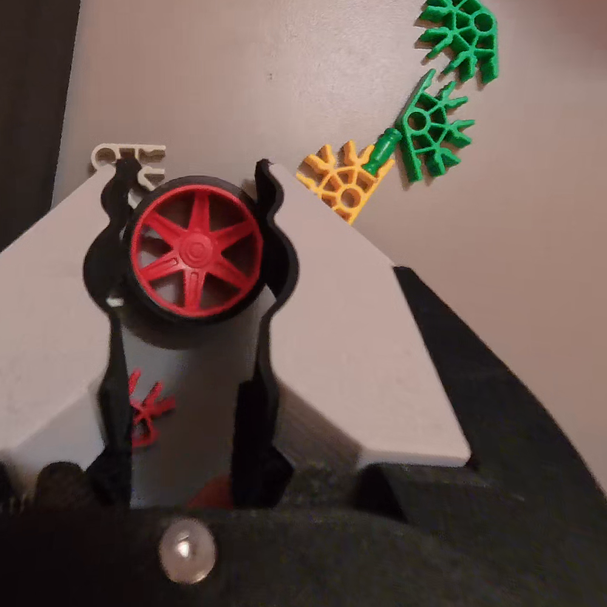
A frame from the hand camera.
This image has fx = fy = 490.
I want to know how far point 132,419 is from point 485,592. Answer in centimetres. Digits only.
11.1

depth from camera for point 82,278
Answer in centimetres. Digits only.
8.3

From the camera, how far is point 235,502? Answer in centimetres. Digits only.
16.0

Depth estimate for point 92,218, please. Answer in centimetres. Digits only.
9.6

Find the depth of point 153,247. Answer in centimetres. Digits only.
14.2

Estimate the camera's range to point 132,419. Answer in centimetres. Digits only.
14.5

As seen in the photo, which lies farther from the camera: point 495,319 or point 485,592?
point 495,319

